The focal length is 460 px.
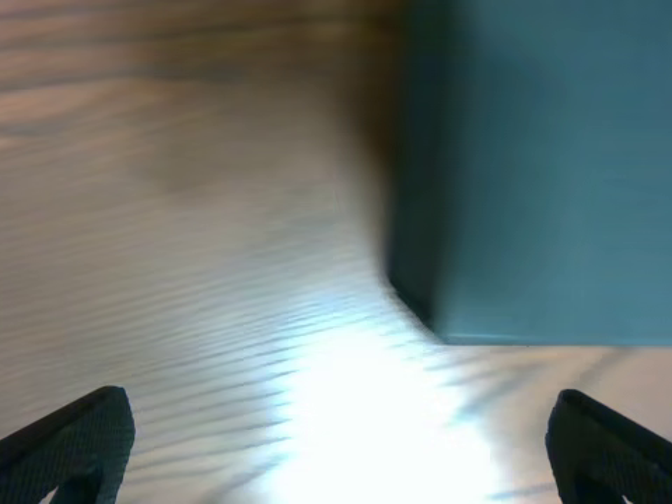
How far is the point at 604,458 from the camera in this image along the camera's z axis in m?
0.08

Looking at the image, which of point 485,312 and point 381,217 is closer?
point 485,312

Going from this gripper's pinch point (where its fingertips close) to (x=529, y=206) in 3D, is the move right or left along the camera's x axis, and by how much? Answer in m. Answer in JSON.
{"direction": "right", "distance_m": 0.061}

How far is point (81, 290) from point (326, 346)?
0.390 ft

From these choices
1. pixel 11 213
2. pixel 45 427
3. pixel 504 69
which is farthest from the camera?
pixel 11 213

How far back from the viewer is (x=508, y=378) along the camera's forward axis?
0.798ft

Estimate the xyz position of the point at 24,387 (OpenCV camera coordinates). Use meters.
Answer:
(-0.148, 0.064, 0.214)

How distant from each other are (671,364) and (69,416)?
0.969 ft

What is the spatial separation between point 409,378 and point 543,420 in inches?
3.25

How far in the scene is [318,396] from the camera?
0.23 m

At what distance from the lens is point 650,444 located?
69 millimetres

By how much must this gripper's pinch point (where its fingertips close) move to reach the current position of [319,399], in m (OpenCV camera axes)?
(-0.007, 0.042, 0.137)

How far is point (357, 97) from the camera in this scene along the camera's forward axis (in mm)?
212

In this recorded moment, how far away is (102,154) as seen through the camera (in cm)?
20.3

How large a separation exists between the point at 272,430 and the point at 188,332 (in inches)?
2.61

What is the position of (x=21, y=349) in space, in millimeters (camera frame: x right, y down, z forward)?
(-147, 46, 211)

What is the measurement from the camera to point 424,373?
23.7cm

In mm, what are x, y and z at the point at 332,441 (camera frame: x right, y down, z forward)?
(-2, 99, 236)

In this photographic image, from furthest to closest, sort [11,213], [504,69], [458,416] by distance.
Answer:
[458,416] > [11,213] > [504,69]

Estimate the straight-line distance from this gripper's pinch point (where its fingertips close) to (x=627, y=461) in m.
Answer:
0.05

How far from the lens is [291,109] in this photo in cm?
21.0

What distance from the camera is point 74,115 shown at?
0.654 ft

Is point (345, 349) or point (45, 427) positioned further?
point (345, 349)

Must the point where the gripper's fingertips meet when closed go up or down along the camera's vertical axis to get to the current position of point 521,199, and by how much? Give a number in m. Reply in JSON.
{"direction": "up", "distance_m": 0.050}

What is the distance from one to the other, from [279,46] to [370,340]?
5.77 inches

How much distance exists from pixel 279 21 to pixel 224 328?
0.14 m
